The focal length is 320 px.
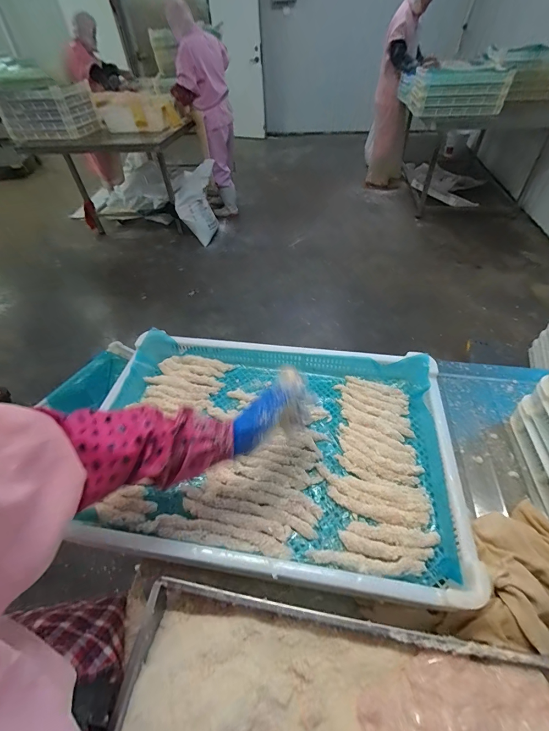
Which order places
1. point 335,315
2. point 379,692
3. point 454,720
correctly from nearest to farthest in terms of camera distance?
point 454,720 → point 379,692 → point 335,315

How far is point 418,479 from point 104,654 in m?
0.469

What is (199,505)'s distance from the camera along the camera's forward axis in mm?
468

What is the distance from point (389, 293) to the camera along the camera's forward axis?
223.9 cm

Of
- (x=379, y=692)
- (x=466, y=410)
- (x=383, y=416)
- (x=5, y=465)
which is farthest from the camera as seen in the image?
(x=466, y=410)

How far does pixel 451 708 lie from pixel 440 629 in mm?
70

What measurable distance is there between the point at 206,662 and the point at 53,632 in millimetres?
181

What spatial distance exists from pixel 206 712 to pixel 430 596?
283 millimetres

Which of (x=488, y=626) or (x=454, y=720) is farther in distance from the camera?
(x=488, y=626)

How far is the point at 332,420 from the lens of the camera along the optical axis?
0.570 m

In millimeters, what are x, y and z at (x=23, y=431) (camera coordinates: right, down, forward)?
(-220, 58, 276)

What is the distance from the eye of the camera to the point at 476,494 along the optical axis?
0.544m

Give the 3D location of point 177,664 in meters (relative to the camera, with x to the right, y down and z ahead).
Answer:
(-0.115, 0.356, 0.375)

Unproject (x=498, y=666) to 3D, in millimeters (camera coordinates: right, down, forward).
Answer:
(251, 338, 354)

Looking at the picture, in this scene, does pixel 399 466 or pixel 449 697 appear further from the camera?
pixel 399 466

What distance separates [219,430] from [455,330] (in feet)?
7.130

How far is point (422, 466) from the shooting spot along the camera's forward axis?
0.506 metres

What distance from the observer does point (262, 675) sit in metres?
0.373

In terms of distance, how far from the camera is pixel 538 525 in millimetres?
491

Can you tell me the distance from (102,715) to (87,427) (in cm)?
29.4

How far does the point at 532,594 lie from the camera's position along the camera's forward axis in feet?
1.268

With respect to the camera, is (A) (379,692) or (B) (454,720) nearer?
(B) (454,720)

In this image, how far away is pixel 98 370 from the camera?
5.213ft
